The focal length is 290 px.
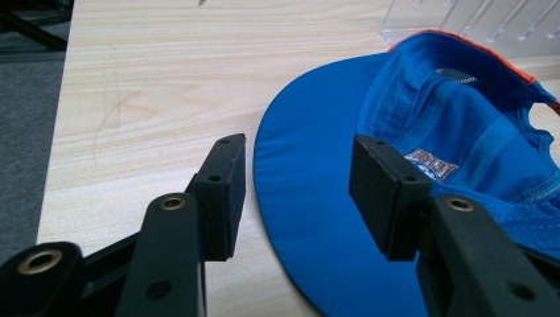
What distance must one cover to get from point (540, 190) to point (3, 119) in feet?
3.996

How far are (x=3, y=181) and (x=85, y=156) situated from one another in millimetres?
855

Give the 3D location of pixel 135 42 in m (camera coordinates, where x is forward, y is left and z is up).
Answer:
(0.235, 0.119, 0.096)

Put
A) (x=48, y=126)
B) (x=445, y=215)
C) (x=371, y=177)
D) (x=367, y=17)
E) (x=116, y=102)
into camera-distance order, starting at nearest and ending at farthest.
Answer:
(x=445, y=215) < (x=371, y=177) < (x=116, y=102) < (x=367, y=17) < (x=48, y=126)

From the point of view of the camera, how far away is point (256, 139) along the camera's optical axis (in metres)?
0.164

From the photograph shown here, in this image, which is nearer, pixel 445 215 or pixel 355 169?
pixel 445 215

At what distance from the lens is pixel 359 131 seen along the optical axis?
18.6 cm

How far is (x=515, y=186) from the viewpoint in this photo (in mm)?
161

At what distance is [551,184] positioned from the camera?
0.532 feet

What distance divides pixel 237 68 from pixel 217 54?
2.3cm

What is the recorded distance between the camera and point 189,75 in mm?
220

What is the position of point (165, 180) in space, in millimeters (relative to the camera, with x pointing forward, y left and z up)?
(168, 67, -13)

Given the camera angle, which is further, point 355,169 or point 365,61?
point 365,61

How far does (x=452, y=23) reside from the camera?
226 millimetres

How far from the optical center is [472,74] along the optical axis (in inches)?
8.88

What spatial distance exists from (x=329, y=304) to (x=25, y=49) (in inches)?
54.84

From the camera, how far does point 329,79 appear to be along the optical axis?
176 mm

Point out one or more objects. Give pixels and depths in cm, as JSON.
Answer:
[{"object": "blue cap", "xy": [317, 198], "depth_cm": 16.5}]
